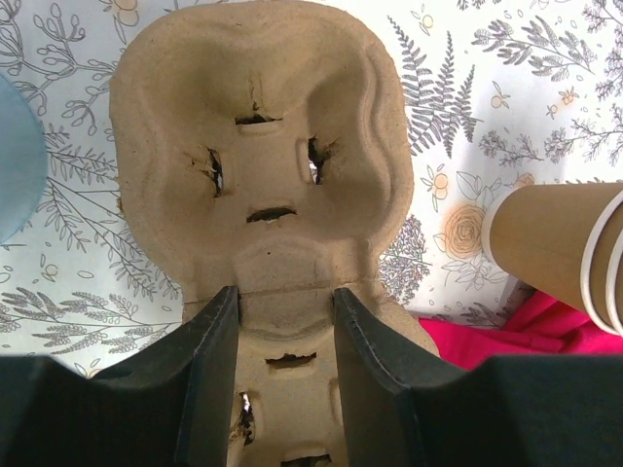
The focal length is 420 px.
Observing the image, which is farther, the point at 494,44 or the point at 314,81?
the point at 494,44

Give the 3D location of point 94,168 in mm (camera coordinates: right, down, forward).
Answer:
(-113, -34, 213)

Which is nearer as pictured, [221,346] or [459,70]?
[221,346]

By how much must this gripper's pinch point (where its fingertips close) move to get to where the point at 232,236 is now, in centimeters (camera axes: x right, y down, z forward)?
(-2.3, -1.9, 1.1)

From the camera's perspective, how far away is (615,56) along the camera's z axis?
318 millimetres

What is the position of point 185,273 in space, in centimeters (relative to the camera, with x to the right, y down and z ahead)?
(-4.5, 1.5, 14.9)

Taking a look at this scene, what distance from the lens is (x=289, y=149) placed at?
17.3 centimetres

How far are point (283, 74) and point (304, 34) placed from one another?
1.7 cm

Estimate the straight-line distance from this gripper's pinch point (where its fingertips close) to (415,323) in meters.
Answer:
0.05

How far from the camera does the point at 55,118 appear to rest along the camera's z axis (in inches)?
7.97

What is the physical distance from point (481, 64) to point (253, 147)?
0.620ft

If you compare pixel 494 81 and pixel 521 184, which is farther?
pixel 521 184

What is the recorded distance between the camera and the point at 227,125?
0.560 feet

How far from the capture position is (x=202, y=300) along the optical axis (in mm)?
149

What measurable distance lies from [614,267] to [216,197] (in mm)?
190

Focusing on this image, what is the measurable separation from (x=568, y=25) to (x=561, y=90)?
4.3 cm

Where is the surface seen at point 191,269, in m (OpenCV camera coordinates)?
(-0.043, 0.013, 0.149)

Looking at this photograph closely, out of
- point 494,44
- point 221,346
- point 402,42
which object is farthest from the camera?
point 494,44

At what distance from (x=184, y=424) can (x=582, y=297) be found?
0.744 ft

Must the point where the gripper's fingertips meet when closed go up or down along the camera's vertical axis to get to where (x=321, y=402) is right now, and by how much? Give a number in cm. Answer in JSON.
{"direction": "down", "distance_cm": 5.1}

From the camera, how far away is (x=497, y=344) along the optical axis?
0.958 ft

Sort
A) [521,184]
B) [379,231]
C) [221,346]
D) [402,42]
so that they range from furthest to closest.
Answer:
[521,184] → [402,42] → [379,231] → [221,346]

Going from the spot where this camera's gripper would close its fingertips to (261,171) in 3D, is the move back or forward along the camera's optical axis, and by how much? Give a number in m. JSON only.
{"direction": "forward", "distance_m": 0.024}

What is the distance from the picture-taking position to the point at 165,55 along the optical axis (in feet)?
0.48

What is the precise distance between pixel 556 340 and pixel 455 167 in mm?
143

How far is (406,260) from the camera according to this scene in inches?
11.37

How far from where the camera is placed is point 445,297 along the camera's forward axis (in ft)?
1.01
